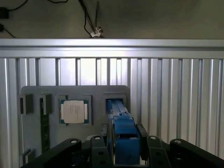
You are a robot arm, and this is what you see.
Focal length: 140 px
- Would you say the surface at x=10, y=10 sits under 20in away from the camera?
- No.
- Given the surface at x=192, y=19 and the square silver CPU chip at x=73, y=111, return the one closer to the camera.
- The square silver CPU chip at x=73, y=111.
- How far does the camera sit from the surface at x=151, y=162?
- 74mm.
